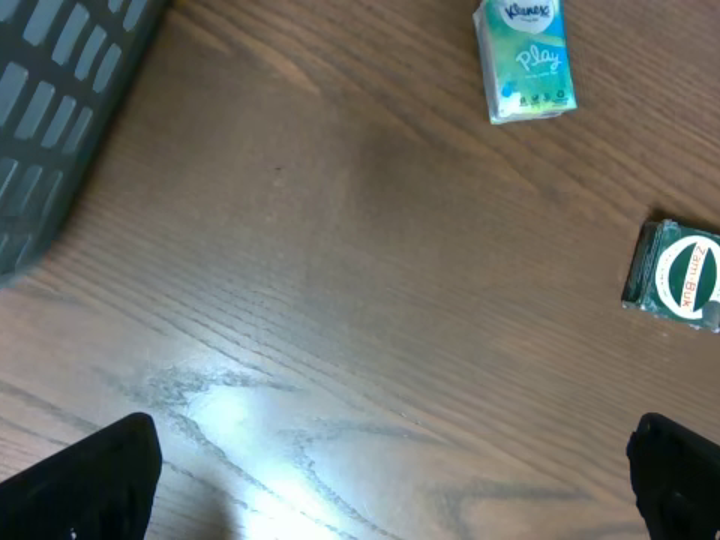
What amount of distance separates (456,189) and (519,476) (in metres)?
0.204

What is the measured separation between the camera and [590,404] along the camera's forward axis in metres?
0.335

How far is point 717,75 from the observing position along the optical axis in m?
0.332

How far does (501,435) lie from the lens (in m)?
0.332

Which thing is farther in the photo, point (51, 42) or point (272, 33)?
point (272, 33)

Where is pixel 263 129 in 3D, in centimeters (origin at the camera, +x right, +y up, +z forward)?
(-6.2, 9.0, 31.8)

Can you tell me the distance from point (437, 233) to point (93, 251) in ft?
0.720

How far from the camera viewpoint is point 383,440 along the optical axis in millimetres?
328

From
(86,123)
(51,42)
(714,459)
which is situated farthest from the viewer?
(86,123)

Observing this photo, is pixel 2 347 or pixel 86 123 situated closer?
pixel 86 123

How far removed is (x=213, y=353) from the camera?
321 millimetres

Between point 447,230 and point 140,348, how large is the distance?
0.213 metres

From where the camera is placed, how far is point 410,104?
0.322 metres

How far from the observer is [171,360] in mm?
320

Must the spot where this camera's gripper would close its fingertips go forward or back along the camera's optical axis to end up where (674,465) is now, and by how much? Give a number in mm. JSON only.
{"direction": "back", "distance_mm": 17}

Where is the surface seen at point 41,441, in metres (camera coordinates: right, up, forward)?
(-0.200, -0.108, 0.317)

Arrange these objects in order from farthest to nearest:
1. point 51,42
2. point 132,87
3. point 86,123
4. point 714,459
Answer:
point 132,87, point 86,123, point 51,42, point 714,459

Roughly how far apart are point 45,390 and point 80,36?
0.704 ft

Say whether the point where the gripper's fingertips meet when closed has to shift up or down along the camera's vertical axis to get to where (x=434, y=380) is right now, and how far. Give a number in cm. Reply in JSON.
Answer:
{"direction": "down", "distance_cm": 4.1}

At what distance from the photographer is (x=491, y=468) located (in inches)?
13.08

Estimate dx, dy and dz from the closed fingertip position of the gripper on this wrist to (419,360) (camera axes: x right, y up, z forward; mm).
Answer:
(35, -27, 233)

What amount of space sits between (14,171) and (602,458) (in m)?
0.388

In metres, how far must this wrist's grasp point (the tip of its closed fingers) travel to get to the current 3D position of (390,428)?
0.245

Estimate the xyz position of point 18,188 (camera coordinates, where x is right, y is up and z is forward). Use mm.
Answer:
(-157, 38, 234)

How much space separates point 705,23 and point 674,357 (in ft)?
0.794

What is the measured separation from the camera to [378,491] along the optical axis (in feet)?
1.079
